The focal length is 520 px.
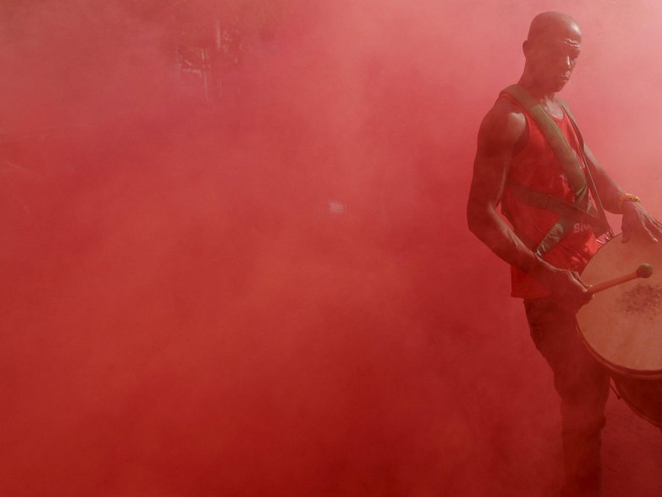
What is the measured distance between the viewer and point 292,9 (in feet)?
12.9

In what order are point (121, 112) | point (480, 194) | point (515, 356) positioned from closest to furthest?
point (480, 194) → point (515, 356) → point (121, 112)

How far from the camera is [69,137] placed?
3.99 meters

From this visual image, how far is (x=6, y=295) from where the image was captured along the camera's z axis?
366 cm

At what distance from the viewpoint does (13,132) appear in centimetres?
419

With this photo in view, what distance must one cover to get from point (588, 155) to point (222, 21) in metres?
3.58

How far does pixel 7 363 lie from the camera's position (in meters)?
3.32

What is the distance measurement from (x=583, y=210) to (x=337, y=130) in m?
2.24

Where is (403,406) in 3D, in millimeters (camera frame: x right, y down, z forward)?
(439, 951, 3103)

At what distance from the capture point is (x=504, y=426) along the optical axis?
2.93m

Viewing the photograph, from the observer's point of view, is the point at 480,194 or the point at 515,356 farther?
the point at 515,356

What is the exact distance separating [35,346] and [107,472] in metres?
1.05

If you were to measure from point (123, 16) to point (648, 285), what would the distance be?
416 centimetres

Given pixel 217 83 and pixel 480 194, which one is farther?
pixel 217 83

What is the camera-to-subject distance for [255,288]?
362cm

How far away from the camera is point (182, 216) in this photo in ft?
12.5

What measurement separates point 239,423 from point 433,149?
7.36ft

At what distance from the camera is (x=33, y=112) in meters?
4.16

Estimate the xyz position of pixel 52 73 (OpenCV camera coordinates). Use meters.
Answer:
(-2.14, -1.35, 4.11)

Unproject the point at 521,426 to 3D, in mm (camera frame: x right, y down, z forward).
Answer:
(1093, 1022, 2925)

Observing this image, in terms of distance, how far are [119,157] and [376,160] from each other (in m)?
1.94

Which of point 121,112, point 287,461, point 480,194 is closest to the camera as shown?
point 480,194

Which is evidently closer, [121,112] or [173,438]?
[173,438]
